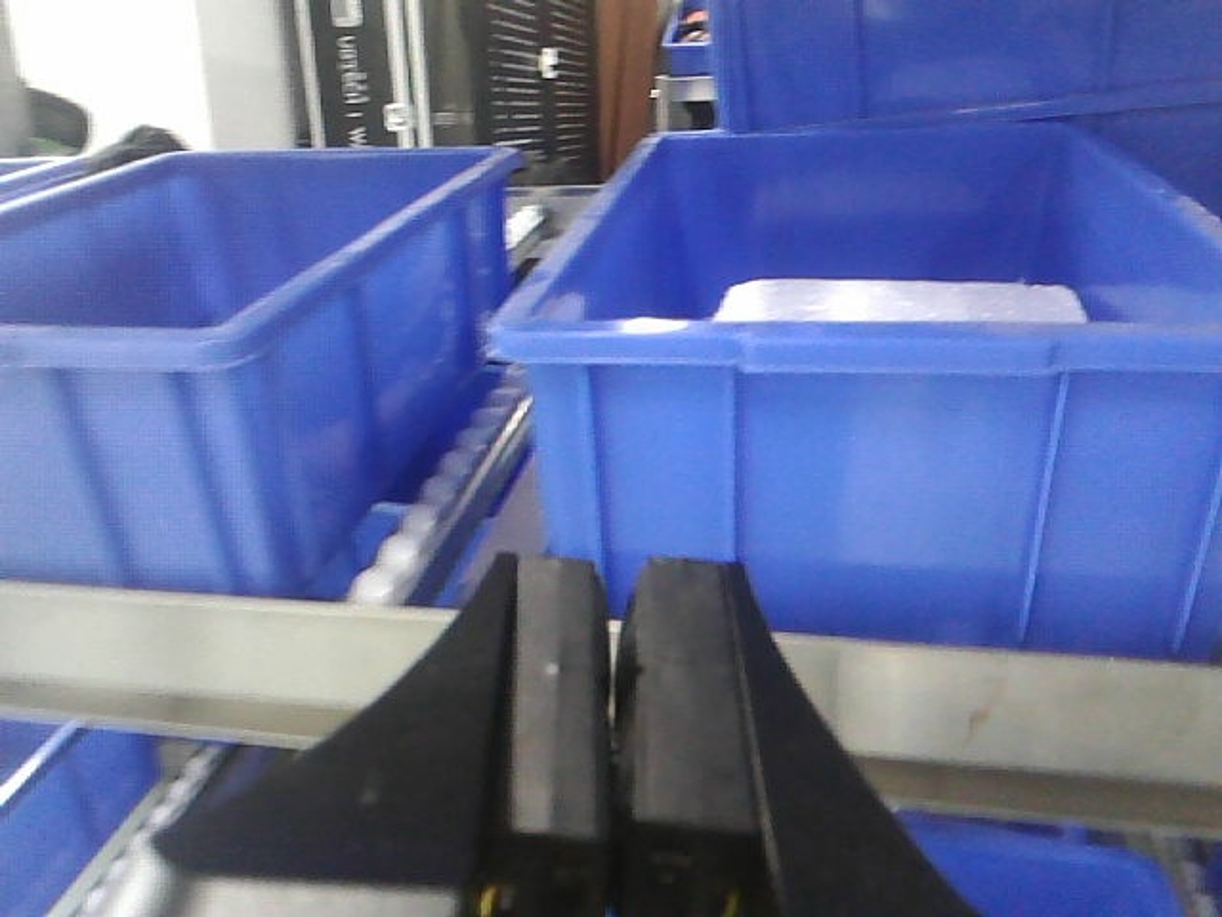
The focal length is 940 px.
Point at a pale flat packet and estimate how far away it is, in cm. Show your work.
Position in the image: (898, 298)
Edge pixels: (722, 300), (1079, 302)
Apparent size = √((1079 − 722)² + (302 − 300)²) = 357 px
Physical size ≈ 27.0 cm
Distance from the camera = focal length × physical size ÷ apparent size = 940 × 27.0 ÷ 357 = 71.1 cm
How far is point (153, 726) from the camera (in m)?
0.553
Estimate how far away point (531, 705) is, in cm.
9.1
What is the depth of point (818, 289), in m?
0.774
